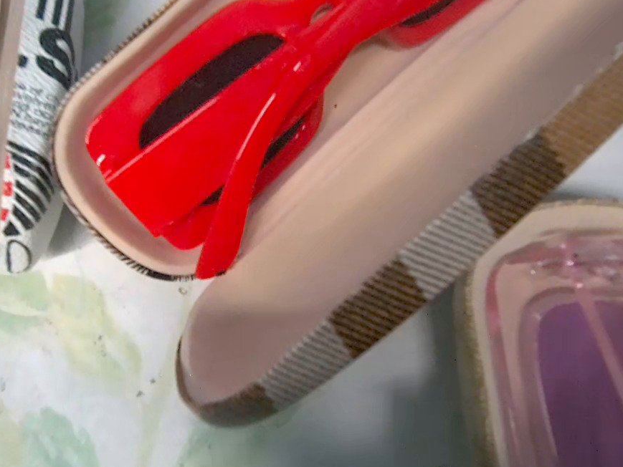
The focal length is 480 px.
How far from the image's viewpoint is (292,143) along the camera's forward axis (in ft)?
0.451

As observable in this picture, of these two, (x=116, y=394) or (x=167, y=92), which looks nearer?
(x=167, y=92)

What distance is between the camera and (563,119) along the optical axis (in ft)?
0.278

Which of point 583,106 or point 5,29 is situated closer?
point 583,106

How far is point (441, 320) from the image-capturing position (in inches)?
5.32

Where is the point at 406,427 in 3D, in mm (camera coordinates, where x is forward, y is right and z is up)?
(129, 24, -47)

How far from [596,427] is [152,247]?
0.384ft

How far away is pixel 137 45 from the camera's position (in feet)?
0.390

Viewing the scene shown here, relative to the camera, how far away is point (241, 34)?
0.124m

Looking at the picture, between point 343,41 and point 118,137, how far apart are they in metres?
0.063

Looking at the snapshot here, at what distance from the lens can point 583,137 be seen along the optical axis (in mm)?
85

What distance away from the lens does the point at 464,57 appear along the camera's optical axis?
134 millimetres

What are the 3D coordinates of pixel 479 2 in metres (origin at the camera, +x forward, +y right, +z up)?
(0.143, 0.047, 0.062)

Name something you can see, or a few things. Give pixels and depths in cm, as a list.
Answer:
- plaid open case (424,239): 8.3 cm

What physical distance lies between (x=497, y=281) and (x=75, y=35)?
0.451 feet

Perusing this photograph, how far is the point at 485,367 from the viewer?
0.130 metres

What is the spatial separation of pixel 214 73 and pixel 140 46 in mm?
20

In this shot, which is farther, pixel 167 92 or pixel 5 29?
pixel 5 29
